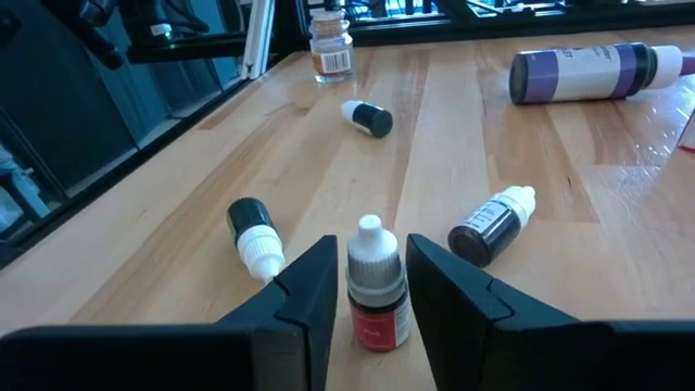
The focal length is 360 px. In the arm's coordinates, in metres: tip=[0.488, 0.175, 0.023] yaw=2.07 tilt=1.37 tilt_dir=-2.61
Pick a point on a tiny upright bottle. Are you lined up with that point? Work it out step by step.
Tiny upright bottle: pixel (376, 291)
Spot straight below the gripper: (389, 317)
Offset right in the image ~ -0.002 m
Offset up in the image ~ -0.014 m (as if seen from straight overhead; perspective puts the point's pixel above the landing spot)
Image right, in the arm's axes = (cos(yaw), sin(yaw)) = (cos(2.07), sin(2.07)) = (-0.479, 0.878)
Image up, in the arm's axes = (-sin(yaw), cos(yaw)) = (-0.878, -0.479)
Move = offset right * image right + offset up * image up = -0.002 * (-0.479, 0.878) + (-0.014) * (-0.878, -0.479) = (0.013, 0.005) m
New position = tip + move = (0.488, 0.175) + (0.013, 0.005) = (0.501, 0.180) m
Distance to move = sqrt(0.013**2 + 0.005**2) = 0.014 m
Lined up (within 0.02 m)? 0.014 < 0.02, so yes
